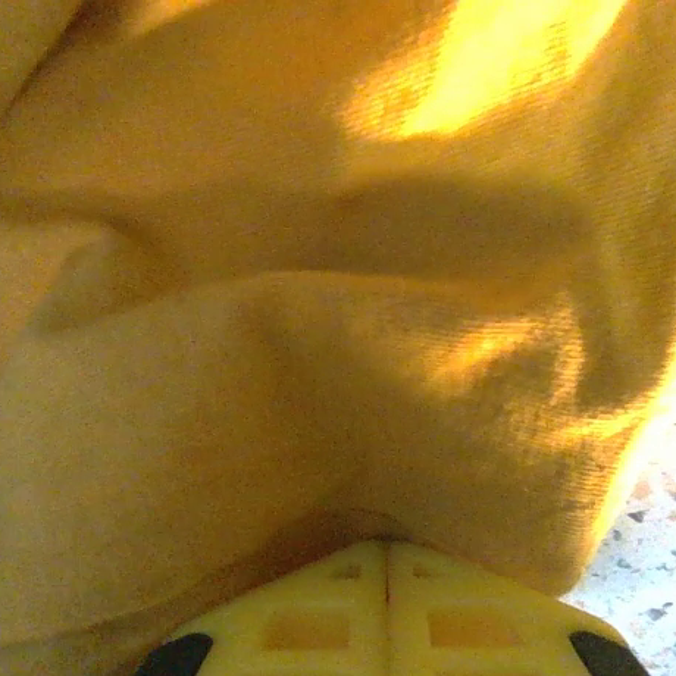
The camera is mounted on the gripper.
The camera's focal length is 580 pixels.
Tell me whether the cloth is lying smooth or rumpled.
Rumpled, with soft folds
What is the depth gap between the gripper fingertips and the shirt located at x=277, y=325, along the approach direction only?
0.01 m.
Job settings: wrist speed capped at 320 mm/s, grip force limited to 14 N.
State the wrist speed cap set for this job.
The wrist speed is capped at 320 mm/s.
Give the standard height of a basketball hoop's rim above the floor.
A standard basketball rim is 10 feet, or about 3.05 metres, above the floor.
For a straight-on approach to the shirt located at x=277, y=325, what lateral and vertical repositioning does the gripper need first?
0.02 m left, then 0.04 m up.
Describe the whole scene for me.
A large piece of yellow-orange fabric fills most of the view, with bright light catching parts of it. At the bottom edge are the gripper's yellow jaws with dark patches on either side. A bit of pale, speckled surface shows at the lower right.
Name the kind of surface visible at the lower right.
A pale speckled surface, like terrazzo
